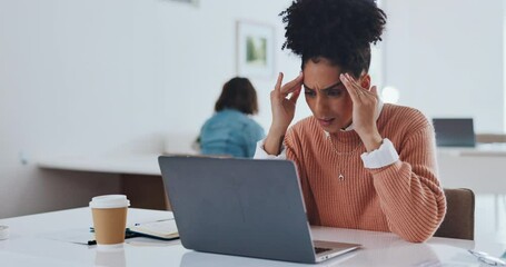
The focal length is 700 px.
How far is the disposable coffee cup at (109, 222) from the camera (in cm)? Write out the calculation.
Edges: (109, 194), (109, 244)
True size ~ 10.5 cm
Apparent size = 244 - 194 = 50 px
Distance from the camera = focal length * true size / apparent size = 700 * 10.5 / 50 = 147.0 cm
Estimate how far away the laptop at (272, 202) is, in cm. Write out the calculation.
Edges: (179, 235), (361, 245)
True size ~ 33.9 cm
Apparent size = sqrt((361 - 179)**2 + (245 - 235)**2) = 182 px
Distance from the camera = focal length * true size / apparent size = 700 * 33.9 / 182 = 130.4 cm
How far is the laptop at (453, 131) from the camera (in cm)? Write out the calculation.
Edges: (434, 132), (474, 132)
True size ~ 29.2 cm
Apparent size = 474 - 434 = 40 px
Distance from the camera = focal length * true size / apparent size = 700 * 29.2 / 40 = 511.0 cm
